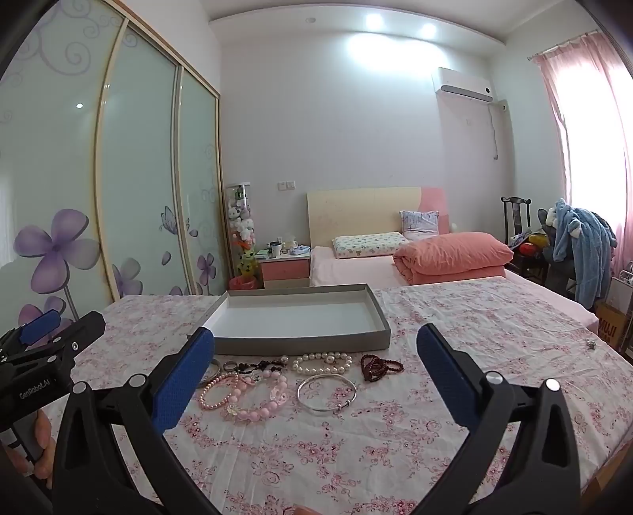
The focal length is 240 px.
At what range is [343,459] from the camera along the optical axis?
0.169 m

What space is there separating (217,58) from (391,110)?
206.6 cm

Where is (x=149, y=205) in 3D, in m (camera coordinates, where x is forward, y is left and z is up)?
(1.233, 1.033, 0.322)

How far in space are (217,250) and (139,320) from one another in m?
1.858

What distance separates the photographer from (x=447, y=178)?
7.706 feet

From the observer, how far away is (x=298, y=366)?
31.5 centimetres

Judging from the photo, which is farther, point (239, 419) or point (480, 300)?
point (480, 300)

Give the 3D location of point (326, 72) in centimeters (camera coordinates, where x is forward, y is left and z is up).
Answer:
(210.4, -11.1, 201.1)

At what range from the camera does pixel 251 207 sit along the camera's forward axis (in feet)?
7.993

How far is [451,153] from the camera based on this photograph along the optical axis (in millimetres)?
2281

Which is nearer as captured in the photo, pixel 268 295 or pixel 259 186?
pixel 268 295

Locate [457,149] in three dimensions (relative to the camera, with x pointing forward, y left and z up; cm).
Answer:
(226.9, -162.2, 122.9)

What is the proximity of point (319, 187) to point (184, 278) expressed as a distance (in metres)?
1.537

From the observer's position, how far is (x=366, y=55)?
2034mm

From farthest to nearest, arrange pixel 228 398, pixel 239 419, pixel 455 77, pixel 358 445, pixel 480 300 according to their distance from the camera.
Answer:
pixel 455 77 > pixel 480 300 > pixel 228 398 > pixel 239 419 > pixel 358 445

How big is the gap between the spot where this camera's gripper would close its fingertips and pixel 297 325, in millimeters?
325

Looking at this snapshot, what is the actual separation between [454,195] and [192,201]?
2658 millimetres

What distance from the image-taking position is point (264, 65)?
2.076 m

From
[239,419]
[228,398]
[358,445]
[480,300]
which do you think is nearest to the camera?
[358,445]

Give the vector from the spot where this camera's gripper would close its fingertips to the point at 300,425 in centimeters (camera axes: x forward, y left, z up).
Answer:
(8.7, 1.8, -14.4)

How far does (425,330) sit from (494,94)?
368.7cm

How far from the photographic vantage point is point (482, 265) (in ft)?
3.879

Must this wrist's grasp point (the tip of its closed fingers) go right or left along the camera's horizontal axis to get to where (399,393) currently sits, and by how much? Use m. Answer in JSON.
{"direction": "right", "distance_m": 0.099}

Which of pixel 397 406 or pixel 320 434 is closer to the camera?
pixel 320 434

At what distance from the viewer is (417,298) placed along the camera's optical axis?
1.654ft

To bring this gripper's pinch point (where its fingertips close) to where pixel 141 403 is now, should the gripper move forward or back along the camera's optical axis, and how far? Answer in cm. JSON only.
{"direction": "back", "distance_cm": 8.0}

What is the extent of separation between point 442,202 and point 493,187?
873 millimetres
